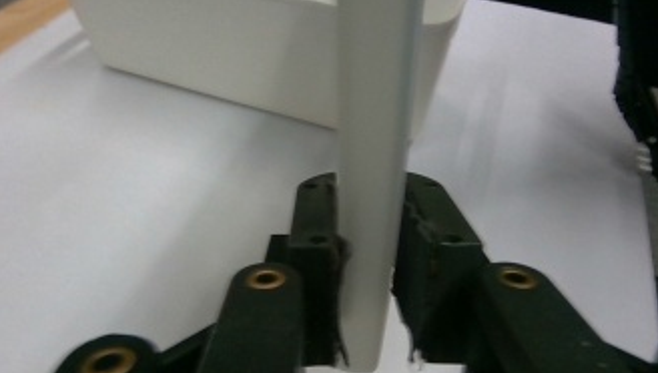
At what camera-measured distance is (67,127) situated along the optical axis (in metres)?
0.306

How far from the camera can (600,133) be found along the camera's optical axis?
32.3 cm

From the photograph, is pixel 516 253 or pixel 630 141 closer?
pixel 516 253

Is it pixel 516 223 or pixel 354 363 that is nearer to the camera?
pixel 354 363

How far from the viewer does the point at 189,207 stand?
0.862 feet

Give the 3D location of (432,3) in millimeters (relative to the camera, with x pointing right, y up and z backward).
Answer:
(74, 131, -314)

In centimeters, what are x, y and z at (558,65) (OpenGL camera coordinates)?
(20.0, 10.5, -38.1)

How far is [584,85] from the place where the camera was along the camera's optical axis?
36.2cm

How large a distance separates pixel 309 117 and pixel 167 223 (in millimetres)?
119

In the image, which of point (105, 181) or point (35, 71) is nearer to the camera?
point (105, 181)

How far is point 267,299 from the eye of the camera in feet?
0.223

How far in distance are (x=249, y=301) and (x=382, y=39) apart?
0.144 ft

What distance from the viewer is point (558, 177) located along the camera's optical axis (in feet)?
0.956

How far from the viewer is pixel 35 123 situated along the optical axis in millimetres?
307

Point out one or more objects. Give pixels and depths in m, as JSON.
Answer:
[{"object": "phone", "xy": [378, 107], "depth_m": 0.068}]

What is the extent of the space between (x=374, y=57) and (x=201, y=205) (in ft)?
0.720

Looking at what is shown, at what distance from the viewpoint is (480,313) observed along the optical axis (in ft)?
0.235

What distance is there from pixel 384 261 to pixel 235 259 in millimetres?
170
